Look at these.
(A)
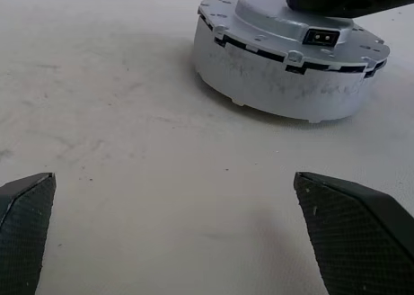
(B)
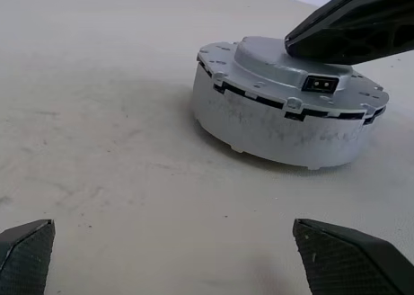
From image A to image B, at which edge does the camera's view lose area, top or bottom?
bottom
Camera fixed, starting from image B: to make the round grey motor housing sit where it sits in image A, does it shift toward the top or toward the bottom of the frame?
toward the top
